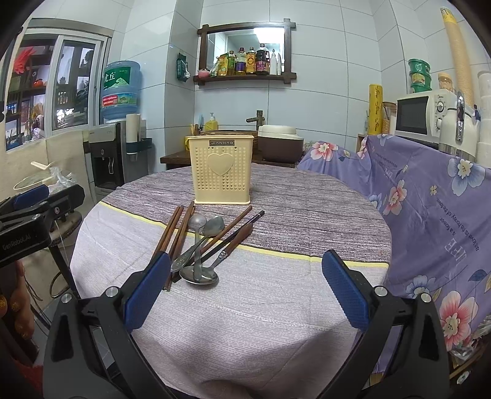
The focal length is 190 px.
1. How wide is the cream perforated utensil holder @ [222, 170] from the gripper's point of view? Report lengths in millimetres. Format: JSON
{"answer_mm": 130}
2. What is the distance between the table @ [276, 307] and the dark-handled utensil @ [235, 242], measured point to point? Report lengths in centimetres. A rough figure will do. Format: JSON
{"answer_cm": 13}
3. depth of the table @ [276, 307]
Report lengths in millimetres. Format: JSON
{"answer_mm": 182}
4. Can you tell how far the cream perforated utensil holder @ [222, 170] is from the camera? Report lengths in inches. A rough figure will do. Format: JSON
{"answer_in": 16}
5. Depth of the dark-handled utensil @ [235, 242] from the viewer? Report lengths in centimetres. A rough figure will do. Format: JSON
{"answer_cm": 29}
